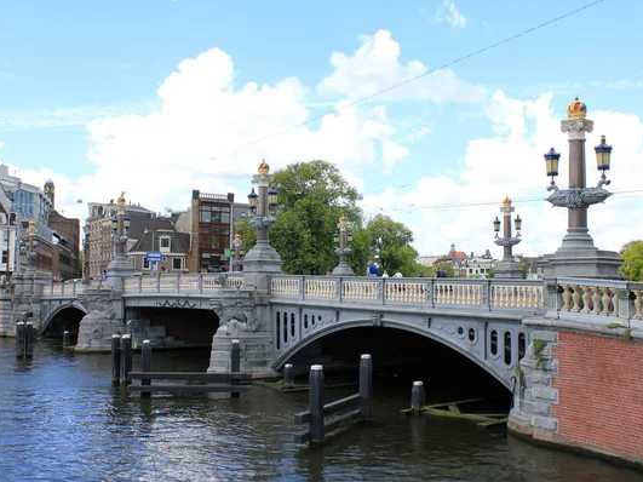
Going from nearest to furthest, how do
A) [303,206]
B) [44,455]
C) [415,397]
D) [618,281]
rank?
1. [618,281]
2. [44,455]
3. [415,397]
4. [303,206]

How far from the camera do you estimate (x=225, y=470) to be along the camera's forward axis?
16.9 metres

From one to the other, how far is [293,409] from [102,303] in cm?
2182

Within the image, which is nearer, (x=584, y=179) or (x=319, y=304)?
(x=584, y=179)

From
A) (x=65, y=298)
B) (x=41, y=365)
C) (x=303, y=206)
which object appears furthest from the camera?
(x=303, y=206)

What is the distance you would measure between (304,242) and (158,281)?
23310 millimetres

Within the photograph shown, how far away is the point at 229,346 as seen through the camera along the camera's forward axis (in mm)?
29194

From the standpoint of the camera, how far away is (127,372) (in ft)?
94.6

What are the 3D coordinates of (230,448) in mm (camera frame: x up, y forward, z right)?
(-5232, 18932, -2288)

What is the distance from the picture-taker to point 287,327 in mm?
28466

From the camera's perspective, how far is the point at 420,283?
2179 centimetres

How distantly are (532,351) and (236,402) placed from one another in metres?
11.3

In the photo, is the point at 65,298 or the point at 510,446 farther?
the point at 65,298

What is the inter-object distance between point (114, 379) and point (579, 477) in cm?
1981

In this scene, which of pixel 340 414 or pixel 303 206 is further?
pixel 303 206

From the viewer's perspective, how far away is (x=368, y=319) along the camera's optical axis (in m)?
23.8

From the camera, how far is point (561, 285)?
17.0 metres

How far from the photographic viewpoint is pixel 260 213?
2988 centimetres

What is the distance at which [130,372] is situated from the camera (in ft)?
91.7

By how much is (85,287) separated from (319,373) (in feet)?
103

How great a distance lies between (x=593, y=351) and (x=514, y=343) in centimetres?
294

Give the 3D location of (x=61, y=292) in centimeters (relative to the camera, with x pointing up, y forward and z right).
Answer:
(-349, 5099, -1767)

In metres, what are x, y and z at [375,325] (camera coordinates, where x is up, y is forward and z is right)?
(-2.62, 23.41, 1.70)
